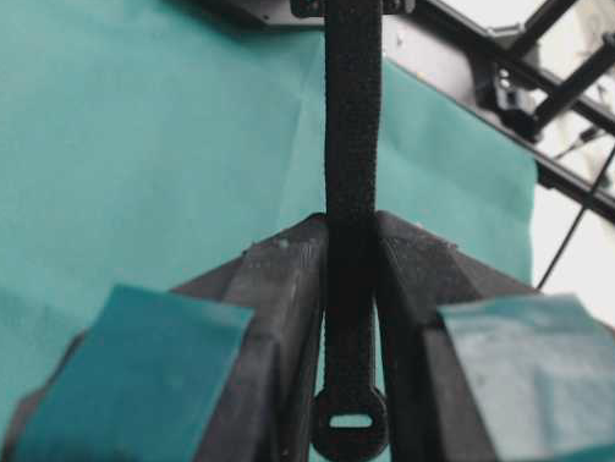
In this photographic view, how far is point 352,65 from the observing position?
0.455ft

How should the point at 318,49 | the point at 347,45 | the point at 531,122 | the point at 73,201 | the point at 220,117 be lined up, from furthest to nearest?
1. the point at 531,122
2. the point at 318,49
3. the point at 220,117
4. the point at 73,201
5. the point at 347,45

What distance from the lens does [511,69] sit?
2.846ft

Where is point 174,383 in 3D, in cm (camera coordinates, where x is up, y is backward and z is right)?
(-1.4, -7.4, -1.3)

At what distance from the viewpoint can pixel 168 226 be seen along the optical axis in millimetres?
470

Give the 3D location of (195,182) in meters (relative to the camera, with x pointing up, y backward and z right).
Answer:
(0.031, -0.501, -0.072)

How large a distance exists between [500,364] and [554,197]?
715 millimetres

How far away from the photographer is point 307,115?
607 millimetres

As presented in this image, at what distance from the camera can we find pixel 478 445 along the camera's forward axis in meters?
0.067

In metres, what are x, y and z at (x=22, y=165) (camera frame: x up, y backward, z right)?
(0.036, -0.435, -0.159)

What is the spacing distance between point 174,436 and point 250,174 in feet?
1.543

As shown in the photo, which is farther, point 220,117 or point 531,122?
point 531,122

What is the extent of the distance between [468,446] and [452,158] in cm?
63.1

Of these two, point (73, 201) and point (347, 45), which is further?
point (73, 201)

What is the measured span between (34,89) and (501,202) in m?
0.405

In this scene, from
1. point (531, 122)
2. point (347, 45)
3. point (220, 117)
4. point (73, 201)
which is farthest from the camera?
point (531, 122)

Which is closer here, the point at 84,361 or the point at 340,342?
the point at 84,361

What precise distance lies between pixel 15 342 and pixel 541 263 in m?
0.445

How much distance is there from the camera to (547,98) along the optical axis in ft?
2.677

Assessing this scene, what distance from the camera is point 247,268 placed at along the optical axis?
0.110 meters

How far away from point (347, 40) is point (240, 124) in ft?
1.392

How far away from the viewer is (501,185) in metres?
0.699

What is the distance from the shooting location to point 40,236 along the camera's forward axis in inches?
16.49
